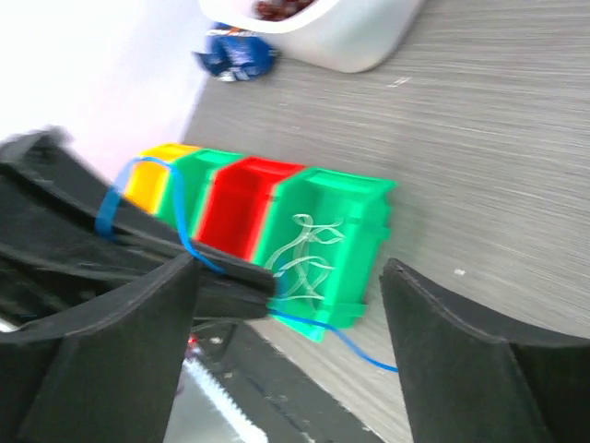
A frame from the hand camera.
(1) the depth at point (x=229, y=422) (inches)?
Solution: 19.4 inches
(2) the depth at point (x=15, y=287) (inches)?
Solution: 5.5 inches
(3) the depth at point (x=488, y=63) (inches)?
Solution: 14.9 inches
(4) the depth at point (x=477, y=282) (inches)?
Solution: 13.5 inches
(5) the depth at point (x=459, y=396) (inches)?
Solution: 3.2 inches
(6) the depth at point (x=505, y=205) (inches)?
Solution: 13.4 inches
